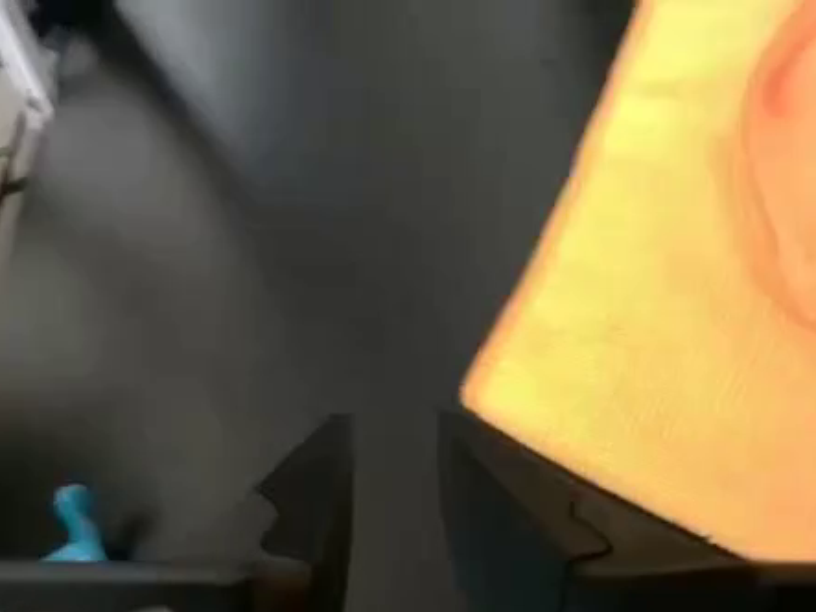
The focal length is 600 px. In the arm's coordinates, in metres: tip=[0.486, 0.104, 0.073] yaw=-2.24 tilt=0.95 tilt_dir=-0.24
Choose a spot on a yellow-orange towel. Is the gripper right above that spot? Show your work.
Yellow-orange towel: at (719, 294)
Spot straight below the gripper: (503, 507)
Gap right in the picture ≈ 0.065 m
Gap up in the picture ≈ 0.050 m
Picture right, in the arm's axes = (cos(yaw), sin(yaw)) = (cos(-2.24), sin(-2.24)) = (-0.620, -0.784)
Picture up, in the arm's axes = (-sin(yaw), cos(yaw)) = (0.784, -0.620)
Move = gap right · picture right + gap up · picture up = 0.065 · (-0.620, -0.784) + 0.050 · (0.784, -0.620) = (-0.001, -0.082) m
New position = tip + move = (0.486, 0.104) + (-0.001, -0.082) = (0.485, 0.022) m
Length of the move = √((-0.001)² + (-0.082)²) = 0.082 m
Lined up (within 0.02 m)? 0.082 ≥ 0.02, so no
